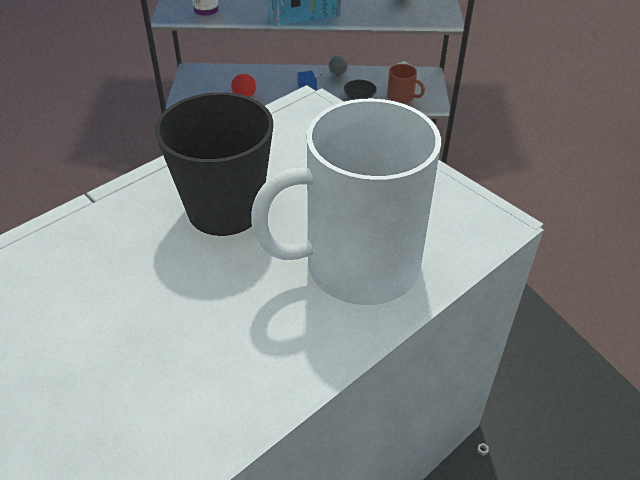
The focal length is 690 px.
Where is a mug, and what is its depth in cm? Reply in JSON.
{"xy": [358, 210], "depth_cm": 38.5}
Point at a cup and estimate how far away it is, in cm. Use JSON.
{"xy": [217, 136], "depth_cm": 49.5}
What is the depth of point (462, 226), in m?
0.495
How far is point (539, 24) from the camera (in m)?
2.767
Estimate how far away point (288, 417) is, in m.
0.385
